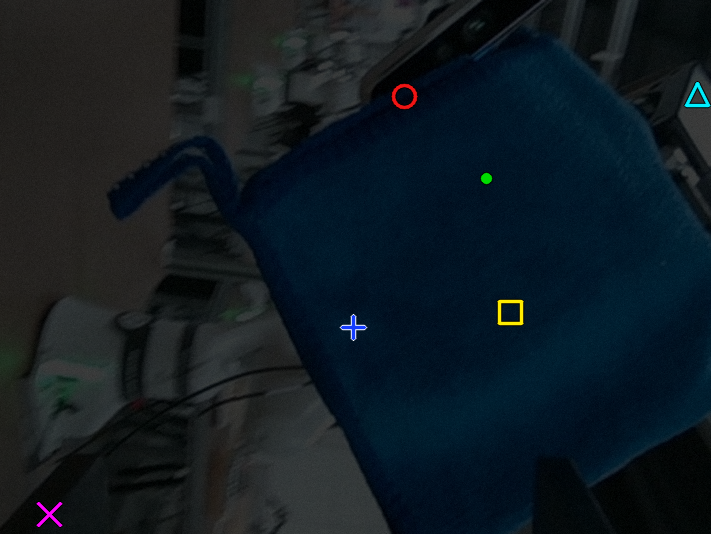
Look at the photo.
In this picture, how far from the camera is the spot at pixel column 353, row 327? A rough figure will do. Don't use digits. Eighteen centimetres.
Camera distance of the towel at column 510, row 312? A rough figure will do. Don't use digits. Eighteen centimetres.
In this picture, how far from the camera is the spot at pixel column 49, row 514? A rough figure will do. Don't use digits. Thirteen centimetres.
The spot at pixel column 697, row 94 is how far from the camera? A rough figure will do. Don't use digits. Thirty-four centimetres.
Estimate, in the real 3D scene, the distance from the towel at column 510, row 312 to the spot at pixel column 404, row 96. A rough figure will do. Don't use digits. Six centimetres.
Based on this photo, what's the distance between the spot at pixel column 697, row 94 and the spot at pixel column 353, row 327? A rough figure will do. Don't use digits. Twenty-five centimetres.
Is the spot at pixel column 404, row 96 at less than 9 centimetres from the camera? Nope.
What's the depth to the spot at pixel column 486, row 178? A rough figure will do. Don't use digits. Nineteen centimetres.
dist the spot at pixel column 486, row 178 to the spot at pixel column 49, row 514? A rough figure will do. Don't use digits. Thirteen centimetres.
